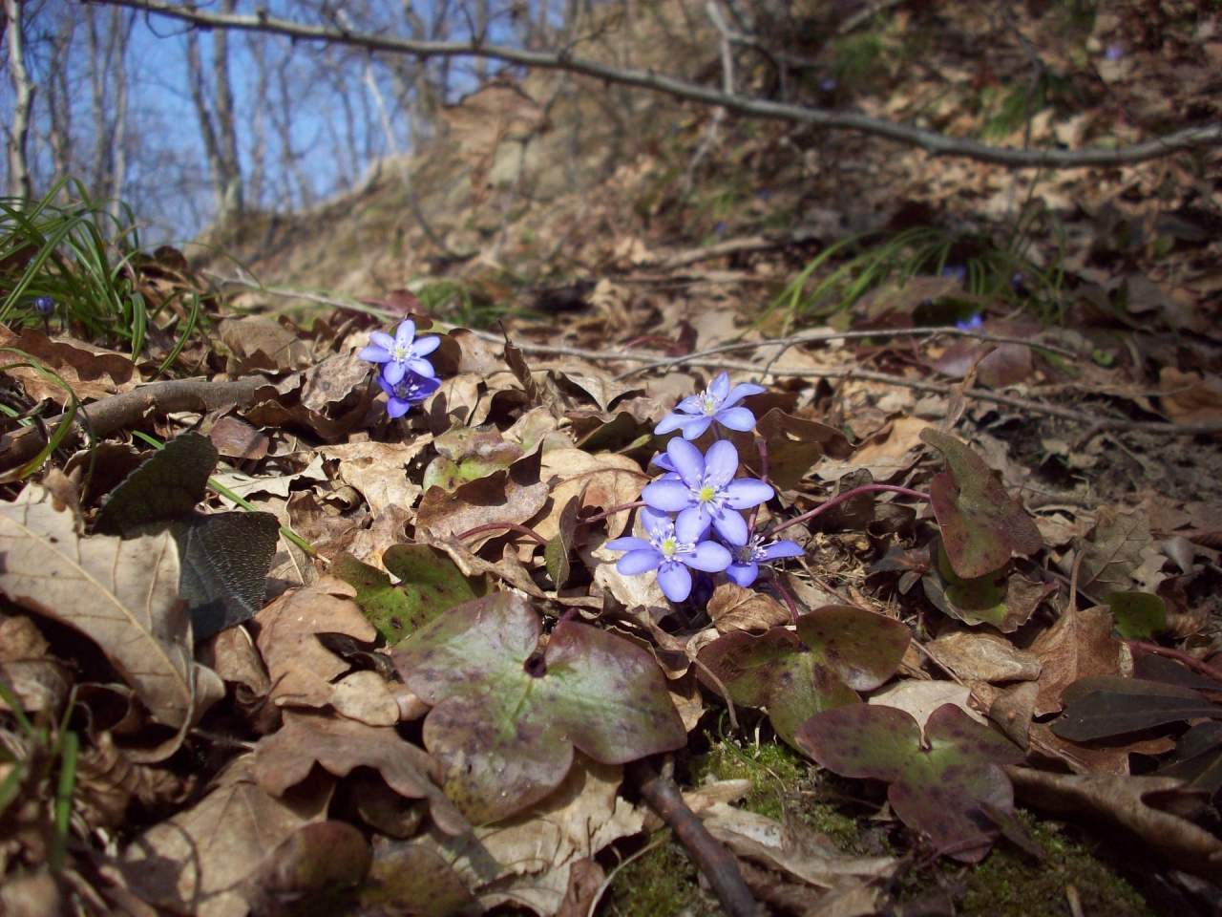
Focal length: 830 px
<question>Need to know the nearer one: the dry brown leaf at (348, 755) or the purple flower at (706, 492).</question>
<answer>The dry brown leaf</answer>
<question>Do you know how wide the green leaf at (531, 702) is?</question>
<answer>60 mm</answer>
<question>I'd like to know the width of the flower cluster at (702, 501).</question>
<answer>55 mm</answer>
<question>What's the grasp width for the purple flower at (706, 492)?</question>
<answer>27 mm</answer>
